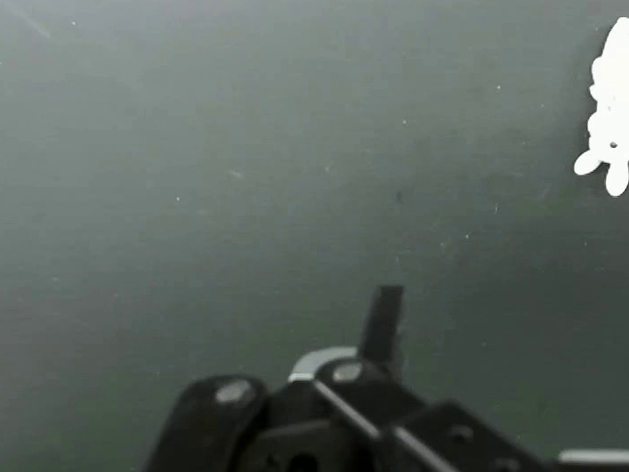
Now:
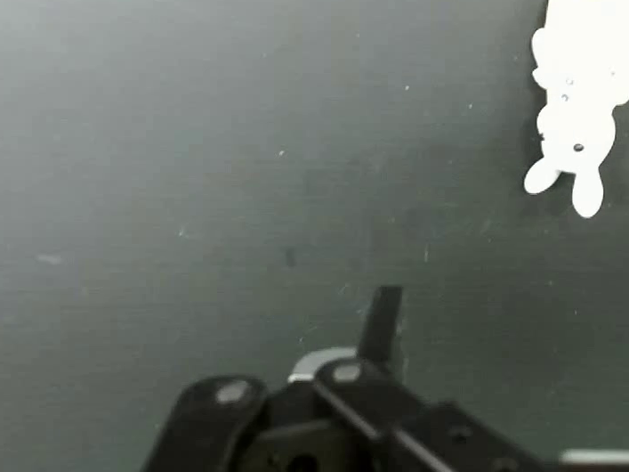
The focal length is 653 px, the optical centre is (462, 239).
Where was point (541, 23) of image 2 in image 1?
[599, 54]
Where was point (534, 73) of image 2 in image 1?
[590, 88]
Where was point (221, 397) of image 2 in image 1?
on the gripper
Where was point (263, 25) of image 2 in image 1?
[407, 34]
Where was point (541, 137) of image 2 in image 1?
[589, 134]
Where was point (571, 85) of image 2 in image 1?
[614, 100]
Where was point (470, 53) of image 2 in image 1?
[546, 69]
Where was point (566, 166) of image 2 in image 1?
[604, 157]
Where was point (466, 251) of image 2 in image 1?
[525, 211]
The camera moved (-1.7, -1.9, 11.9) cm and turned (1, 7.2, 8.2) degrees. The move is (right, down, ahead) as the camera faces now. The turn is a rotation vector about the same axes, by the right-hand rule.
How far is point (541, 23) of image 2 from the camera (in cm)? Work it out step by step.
Same point in image 1: (599, 54)
Lens distortion: small
Without the rotation = (599, 54) rotated by (-1, -7.2, -8.2) degrees = (489, 58)
Disparity in x = 489 − 541 = -52 px
Pixels from centre = 489 − 462 = 27 px
Depth = (focal length × move right − pixels from centre × move ahead) ÷ disparity = (653 × (-1.7) − 27 × 11.9) ÷ (-52) = (-1110.1 − 321.3) ÷ (-52) = -1431.4 ÷ (-52) = 27.5 cm
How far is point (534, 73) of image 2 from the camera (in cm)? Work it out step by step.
Same point in image 1: (590, 88)
Lens distortion: small
Without the rotation = (590, 88) rotated by (-1, -7.2, -8.2) degrees = (485, 91)
Disparity in x = 485 − 534 = -49 px
Pixels from centre = 485 − 462 = 23 px
Depth = (focal length × move right − pixels from centre × move ahead) ÷ disparity = (653 × (-1.7) − 23 × 11.9) ÷ (-49) = (-1110.1 − 273.7) ÷ (-49) = -1383.8 ÷ (-49) = 28.2 cm
